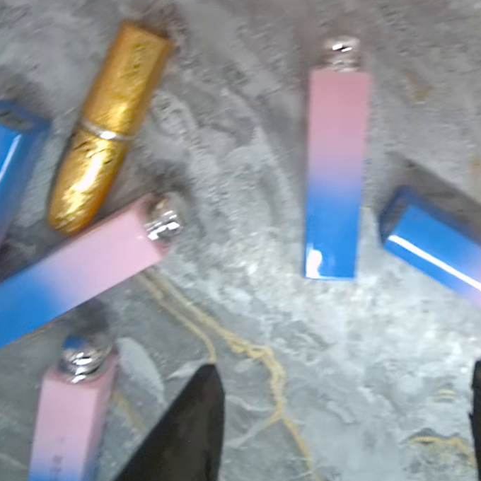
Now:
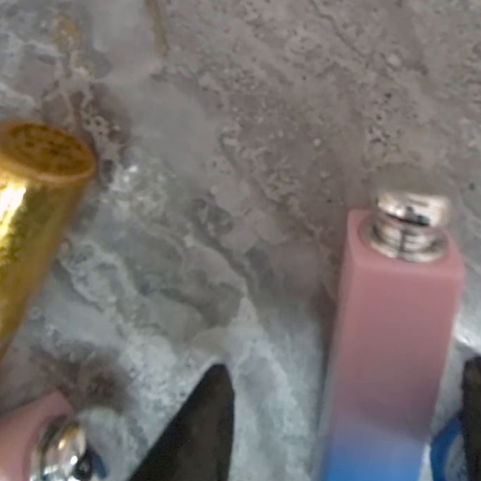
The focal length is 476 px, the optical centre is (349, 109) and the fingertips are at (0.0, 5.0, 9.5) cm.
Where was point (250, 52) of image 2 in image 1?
out of view
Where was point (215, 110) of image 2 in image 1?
[235, 13]
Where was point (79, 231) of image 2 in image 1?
[163, 89]
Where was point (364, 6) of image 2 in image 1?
out of view
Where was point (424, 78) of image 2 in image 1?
out of view
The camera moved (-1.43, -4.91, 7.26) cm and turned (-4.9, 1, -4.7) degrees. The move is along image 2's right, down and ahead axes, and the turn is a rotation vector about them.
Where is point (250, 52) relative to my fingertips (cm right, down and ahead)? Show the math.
In image 1: out of view, so can't triangulate
Depth ≈ 8.8 cm
Right of the camera = (x - centre x) * depth / focal length = (250 - 349) * 8.8 / 476 = -1.8 cm
Down from the camera = (y - centre y) * depth / focal length = (52 - 109) * 8.8 / 476 = -1.1 cm
Offset = (right, down, depth) - fingertips = (-1.8, -1.1, 8.8) - (0.0, 5.0, 9.5) = (-1.8, -6.1, -0.7) cm
If I closed now, would that point be between the fingertips? no
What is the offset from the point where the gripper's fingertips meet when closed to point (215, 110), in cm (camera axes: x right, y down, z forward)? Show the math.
In image 1: (235, 13)
Lens distortion: small
With the camera's turn undone = (235, 13) rotated by (4.9, -1, 4.7) degrees = (234, -40)
Parallax in y = -40 - 110 = -150 px
Pixels from centre = -40 - 109 = -149 px
Depth = (focal length * move down - pixels from centre * move ahead) / parallax = (476 * (-4.91) - (-149) * 7.26) / (-150) = (-2337.16 - (-1081.74)) / (-150) = -1255.42 / (-150) = 8.4 cm
Right of the camera = (x - centre x) * depth / focal length = (215 - 349) * 8.4 / 476 = -2.4 cm
Down from the camera = (y - centre y) * depth / focal length = (110 - 109) * 8.4 / 476 = 0.0 cm
Offset = (right, down, depth) - fingertips = (-2.4, 0.0, 8.4) - (0.0, 5.0, 9.5) = (-2.4, -5.0, -1.1) cm
If I closed now, would that point be between the fingertips? no
